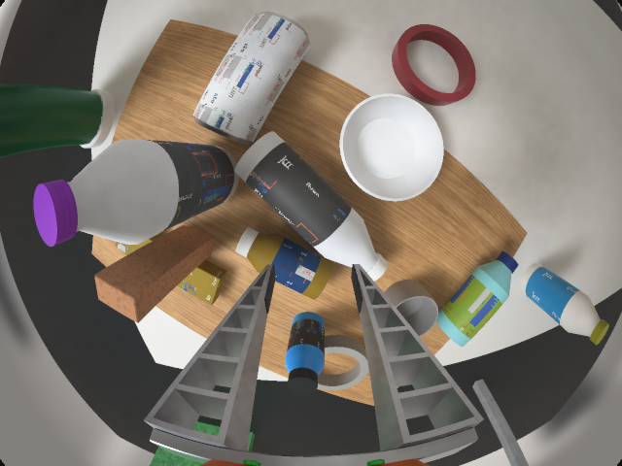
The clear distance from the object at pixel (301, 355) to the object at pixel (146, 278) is 0.132 meters.
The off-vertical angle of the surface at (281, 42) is 56 degrees.
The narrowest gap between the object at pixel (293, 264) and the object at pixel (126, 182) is 0.038 meters.
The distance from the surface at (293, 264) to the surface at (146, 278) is 0.134 meters.
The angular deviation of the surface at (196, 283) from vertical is 90 degrees.
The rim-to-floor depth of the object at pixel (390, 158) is 0.029 meters.
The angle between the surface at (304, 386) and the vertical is 90 degrees.
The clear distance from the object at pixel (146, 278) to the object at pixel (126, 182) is 0.034 meters.
